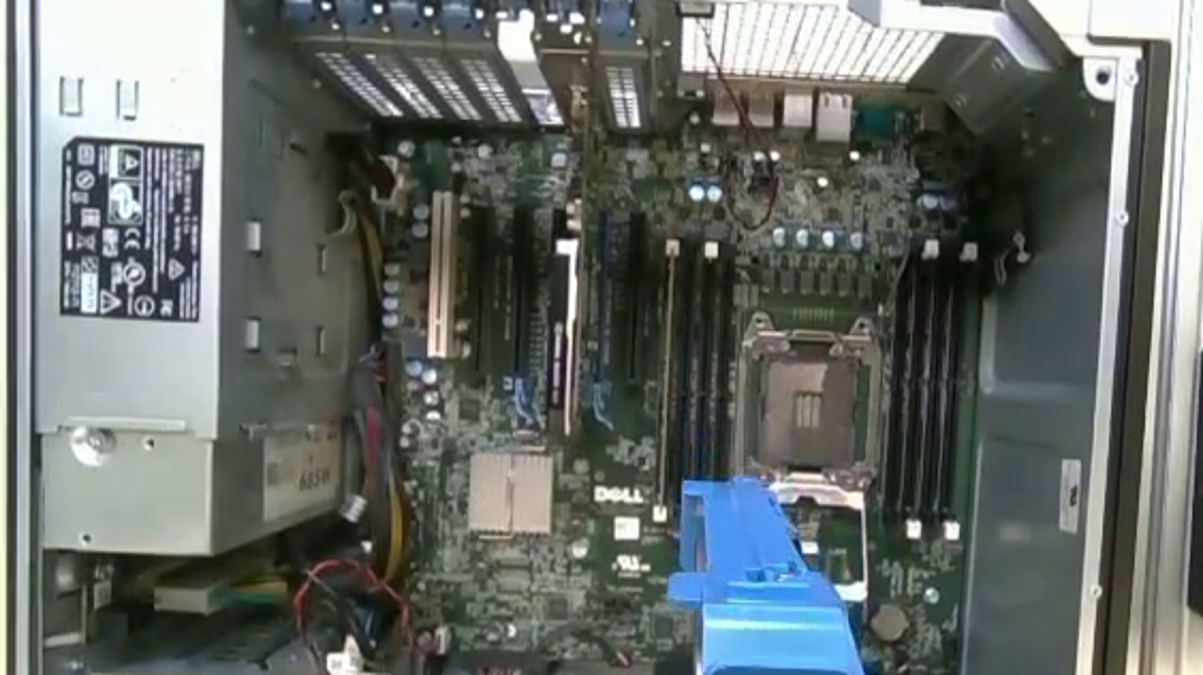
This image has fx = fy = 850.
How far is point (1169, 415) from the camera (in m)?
0.49
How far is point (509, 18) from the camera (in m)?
0.34
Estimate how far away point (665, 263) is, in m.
0.45
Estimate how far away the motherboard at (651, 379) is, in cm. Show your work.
Physical size ~ 30.9 cm
Endpoints: (402, 372), (972, 390)
Size in the image = sqrt((972 - 402)**2 + (390 - 372)**2) = 570 px
Depth = focal length * physical size / size in the image = 850 * 30.9 / 570 = 46.1 cm
